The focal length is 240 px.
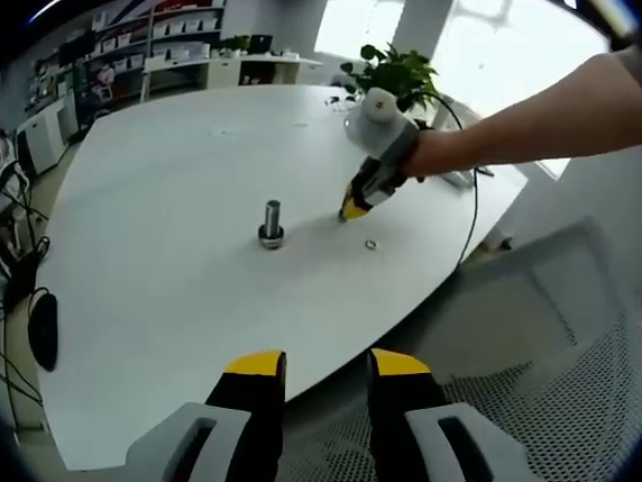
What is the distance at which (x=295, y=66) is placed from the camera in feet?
8.942

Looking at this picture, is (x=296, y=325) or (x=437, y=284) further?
(x=437, y=284)

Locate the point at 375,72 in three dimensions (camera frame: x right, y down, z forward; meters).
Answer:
(0.227, -0.712, 0.805)

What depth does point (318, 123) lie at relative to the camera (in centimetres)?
71.4

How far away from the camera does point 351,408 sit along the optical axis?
8.25 inches

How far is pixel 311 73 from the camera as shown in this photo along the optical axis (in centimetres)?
282.1

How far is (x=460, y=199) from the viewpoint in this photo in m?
0.579

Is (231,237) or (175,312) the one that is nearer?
(175,312)

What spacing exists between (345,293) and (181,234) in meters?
0.254

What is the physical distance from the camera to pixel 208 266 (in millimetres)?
289

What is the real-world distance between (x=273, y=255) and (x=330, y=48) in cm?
463.7

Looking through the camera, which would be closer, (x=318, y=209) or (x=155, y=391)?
(x=155, y=391)

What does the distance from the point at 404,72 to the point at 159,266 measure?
1.042 meters

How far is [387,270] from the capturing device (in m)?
0.348

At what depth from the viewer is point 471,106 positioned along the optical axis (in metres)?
2.102

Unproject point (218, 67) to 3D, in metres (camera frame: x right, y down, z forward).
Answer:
(-1.297, -2.197, 2.221)

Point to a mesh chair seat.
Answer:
(510, 423)

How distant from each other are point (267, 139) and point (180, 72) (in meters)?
5.264
